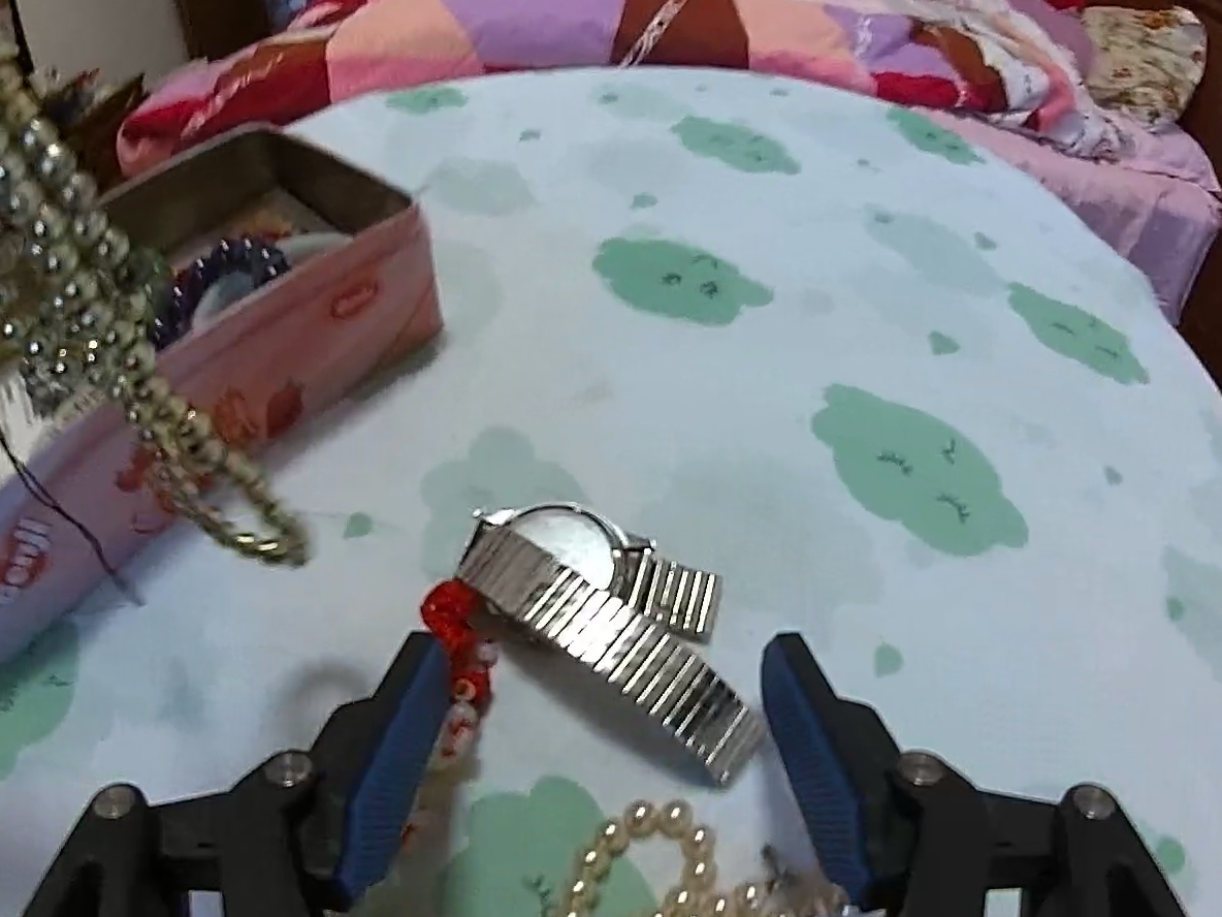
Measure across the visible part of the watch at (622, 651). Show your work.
True span ≈ 7.4 cm
Opposite edges: (477, 536), (751, 753)
Apparent span = √((751 − 477)² + (753 − 536)²) = 350 px
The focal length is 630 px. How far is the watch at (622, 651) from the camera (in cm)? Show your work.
Distance = focal length × true span / apparent span = 630 × 7.4 / 350 = 13.3 cm
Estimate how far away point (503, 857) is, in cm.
11.0
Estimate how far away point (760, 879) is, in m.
0.106
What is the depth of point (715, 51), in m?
0.689
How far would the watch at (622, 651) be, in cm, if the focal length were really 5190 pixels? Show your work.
Distance = focal length × true span / apparent span = 5190 × 7.4 / 350 = 109.7 cm
